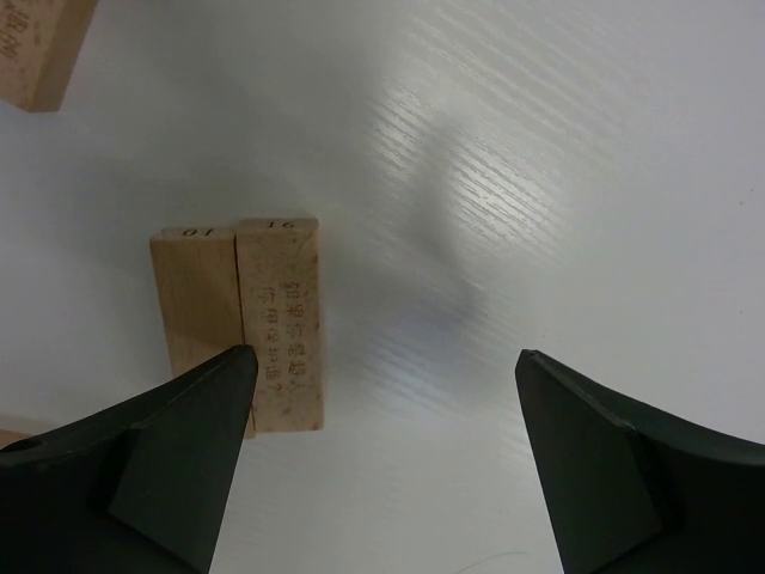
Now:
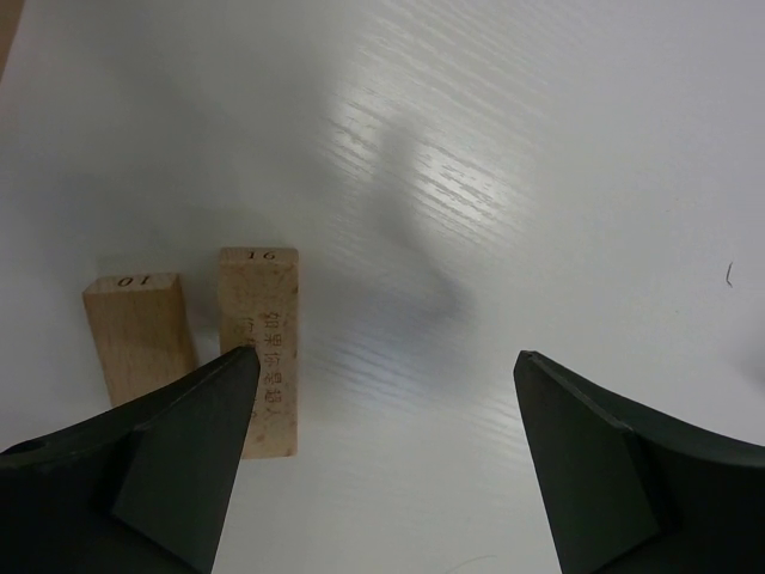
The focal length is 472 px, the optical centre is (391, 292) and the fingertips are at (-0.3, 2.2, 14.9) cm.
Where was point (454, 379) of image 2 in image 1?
[479, 375]
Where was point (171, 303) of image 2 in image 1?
[231, 256]
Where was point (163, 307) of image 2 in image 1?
[225, 259]
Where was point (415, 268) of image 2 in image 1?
[447, 260]
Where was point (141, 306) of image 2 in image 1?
[205, 256]
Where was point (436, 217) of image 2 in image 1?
[474, 211]
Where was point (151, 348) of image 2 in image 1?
[210, 300]
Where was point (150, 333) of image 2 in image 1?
[210, 284]
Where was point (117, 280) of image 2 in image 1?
[182, 231]
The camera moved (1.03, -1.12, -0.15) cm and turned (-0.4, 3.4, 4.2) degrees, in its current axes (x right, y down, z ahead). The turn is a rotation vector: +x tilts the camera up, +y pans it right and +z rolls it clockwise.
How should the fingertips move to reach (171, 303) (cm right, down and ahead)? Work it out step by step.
In image 1: (231, 256)
Lens distortion: small
Corrected for the turn = (231, 256) rotated by (0.4, -3.4, -4.2) degrees = (197, 265)
Parallax in y = 265 − 303 = -38 px
Pixels from centre = 265 − 292 = -27 px
Depth = (focal length × move down − pixels from centre × move ahead) ÷ parallax = (472 × (-1.12) − (-27) × (-0.15)) ÷ (-38) = (-528.64 − 4.05) ÷ (-38) = -532.69 ÷ (-38) = 14.0 cm
Right of the camera = (x − centre x) × depth ÷ focal length = (171 − 391) × 14.0 ÷ 472 = -6.5 cm
Down from the camera = (y − centre y) × depth ÷ focal length = (303 − 292) × 14.0 ÷ 472 = 0.3 cm
From the fingertips = (right, down, depth) − fingertips = (-6.5, 0.3, 14.0) − (-0.3, 2.2, 14.9) = (-6.2, -1.9, -0.9) cm
If I closed now, would that point be between the fingertips? no
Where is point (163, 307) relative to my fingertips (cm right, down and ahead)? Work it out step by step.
In image 1: (225, 259)
Lens distortion: small
Corrected for the turn = (225, 259) rotated by (0.4, -3.4, -4.2) degrees = (191, 268)
Parallax in y = 268 − 307 = -39 px
Pixels from centre = 268 − 292 = -24 px
Depth = (focal length × move down − pixels from centre × move ahead) ÷ parallax = (472 × (-1.12) − (-24) × (-0.15)) ÷ (-39) = (-528.64 − 3.6) ÷ (-39) = -532.24 ÷ (-39) = 13.6 cm
Right of the camera = (x − centre x) × depth ÷ focal length = (163 − 391) × 13.6 ÷ 472 = -6.6 cm
Down from the camera = (y − centre y) × depth ÷ focal length = (307 − 292) × 13.6 ÷ 472 = 0.4 cm
From the fingertips = (right, down, depth) − fingertips = (-6.6, 0.4, 13.6) − (-0.3, 2.2, 14.9) = (-6.3, -1.8, -1.3) cm
If I closed now, would that point be between the fingertips? no
